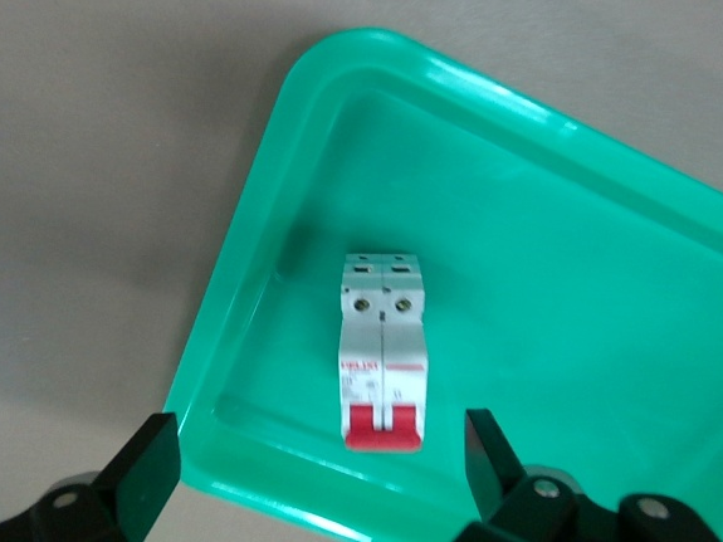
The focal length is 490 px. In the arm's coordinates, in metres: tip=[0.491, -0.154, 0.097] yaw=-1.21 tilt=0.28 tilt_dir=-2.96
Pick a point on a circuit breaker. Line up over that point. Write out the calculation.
Circuit breaker: pixel (382, 351)
Where the gripper would land: (339, 288)
Offset right in the image ≈ 0.021 m
Offset up in the image ≈ 0.006 m, ignoring height (the point only appears below the landing spot because of the viewpoint)
Image right, in the arm's axes = (cos(yaw), sin(yaw)) = (cos(-1.21), sin(-1.21)) = (0.353, -0.936)
Image up, in the arm's axes = (-sin(yaw), cos(yaw)) = (0.936, 0.353)
Move = offset right · image right + offset up · image up = 0.021 · (0.353, -0.936) + 0.006 · (0.936, 0.353) = (0.013, -0.018) m
New position = tip + move = (0.491, -0.154) + (0.013, -0.018) = (0.504, -0.172) m
Length of the move = √(0.013² + (-0.018)²) = 0.022 m
Already lined up (within 0.02 m)? 0.022 ≥ 0.02, so no
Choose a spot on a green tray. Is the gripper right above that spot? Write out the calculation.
Green tray: pixel (577, 253)
Where the gripper would land: (339, 288)
Offset right in the image ≈ 0.118 m
Offset up in the image ≈ 0.021 m
Image right, in the arm's axes = (cos(yaw), sin(yaw)) = (cos(-1.21), sin(-1.21)) = (0.353, -0.936)
Image up, in the arm's axes = (-sin(yaw), cos(yaw)) = (0.936, 0.353)
Move = offset right · image right + offset up · image up = 0.118 · (0.353, -0.936) + 0.021 · (0.936, 0.353) = (0.061, -0.103) m
New position = tip + move = (0.491, -0.154) + (0.061, -0.103) = (0.552, -0.257) m
Length of the move = √(0.061² + (-0.103)²) = 0.120 m
Lined up (within 0.02 m)? 0.120 ≥ 0.02, so no
